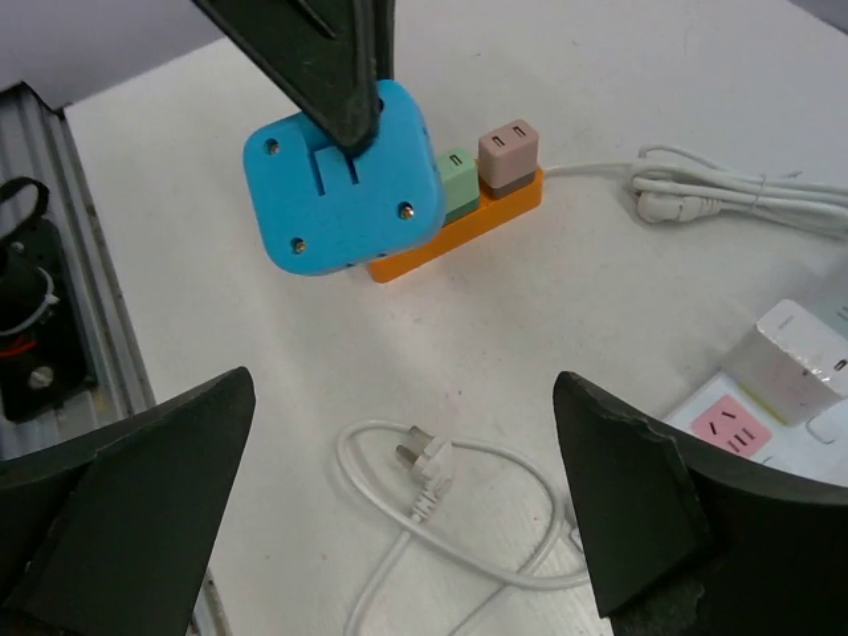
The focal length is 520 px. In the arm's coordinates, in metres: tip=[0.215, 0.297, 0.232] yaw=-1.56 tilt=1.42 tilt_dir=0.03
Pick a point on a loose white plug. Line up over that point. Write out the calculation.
Loose white plug: pixel (427, 485)
Going straight down, the gripper lands at: (460, 518)
Error right in the picture: about -0.019 m
Error up in the picture: about 0.016 m
Picture right, in the arm's axes = (cos(yaw), sin(yaw)) = (cos(-1.56), sin(-1.56)) = (0.011, -1.000)
Picture up, in the arm's axes = (-sin(yaw), cos(yaw)) = (1.000, 0.011)
Move = error right * picture right + error up * picture up = -0.019 * (0.011, -1.000) + 0.016 * (1.000, 0.011) = (0.016, 0.019) m
Goal = tip + move = (0.215, 0.297) + (0.016, 0.019) = (0.231, 0.316) m
Length of the move = sqrt(0.016^2 + 0.019^2) = 0.025 m
Lined up before moving (within 0.02 m)? 0.025 >= 0.02, so no
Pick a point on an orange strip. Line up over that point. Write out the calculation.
Orange strip: pixel (457, 228)
Going straight down, the gripper lands at: (460, 518)
Error right in the picture: about 0.006 m
Error up in the picture: about 0.210 m
Picture right, in the arm's axes = (cos(yaw), sin(yaw)) = (cos(-1.56), sin(-1.56)) = (0.011, -1.000)
Picture up, in the arm's axes = (-sin(yaw), cos(yaw)) = (1.000, 0.011)
Move = error right * picture right + error up * picture up = 0.006 * (0.011, -1.000) + 0.210 * (1.000, 0.011) = (0.210, -0.004) m
Goal = tip + move = (0.215, 0.297) + (0.210, -0.004) = (0.425, 0.293) m
Length of the move = sqrt(0.210^2 + (-0.004)^2) = 0.210 m
Lined up before moving (within 0.02 m)? 0.210 >= 0.02, so no
